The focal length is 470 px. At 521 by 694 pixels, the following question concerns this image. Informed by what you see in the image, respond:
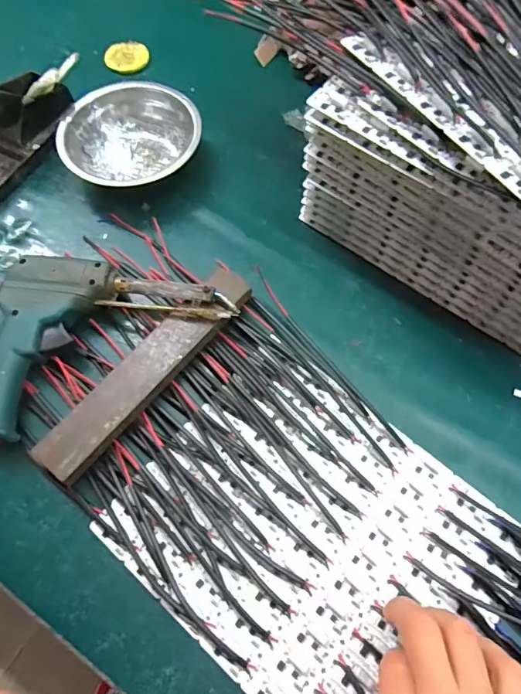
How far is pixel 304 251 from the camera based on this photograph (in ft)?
1.400

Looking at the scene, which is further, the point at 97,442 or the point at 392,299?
the point at 392,299

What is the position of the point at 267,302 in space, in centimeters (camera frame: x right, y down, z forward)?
(0.6, -3.7, 39.4)

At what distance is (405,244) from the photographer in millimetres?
385

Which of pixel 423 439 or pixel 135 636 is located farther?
pixel 423 439

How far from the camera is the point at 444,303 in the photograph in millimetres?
400

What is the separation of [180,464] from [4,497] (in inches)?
5.01

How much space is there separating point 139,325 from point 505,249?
28.2 cm

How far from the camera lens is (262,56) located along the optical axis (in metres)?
0.509

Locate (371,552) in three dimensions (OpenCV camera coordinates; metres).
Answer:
(0.076, 0.141, 0.321)

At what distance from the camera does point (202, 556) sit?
316 mm

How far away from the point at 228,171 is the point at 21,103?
198 millimetres

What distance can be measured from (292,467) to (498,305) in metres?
0.207

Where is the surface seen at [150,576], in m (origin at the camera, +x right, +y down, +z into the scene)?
(-0.073, 0.152, 0.309)

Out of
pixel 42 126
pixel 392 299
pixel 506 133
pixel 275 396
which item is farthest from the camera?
pixel 42 126

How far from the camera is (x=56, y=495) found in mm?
332

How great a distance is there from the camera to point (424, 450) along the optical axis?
13.78 inches

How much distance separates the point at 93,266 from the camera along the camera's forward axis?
37.1 cm

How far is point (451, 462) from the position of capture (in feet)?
1.143

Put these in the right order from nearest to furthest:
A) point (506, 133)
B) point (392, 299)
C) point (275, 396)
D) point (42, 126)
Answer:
point (506, 133) < point (275, 396) < point (392, 299) < point (42, 126)

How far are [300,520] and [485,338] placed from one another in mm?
215

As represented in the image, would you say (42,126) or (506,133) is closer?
(506,133)

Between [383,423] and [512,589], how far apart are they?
5.27 inches
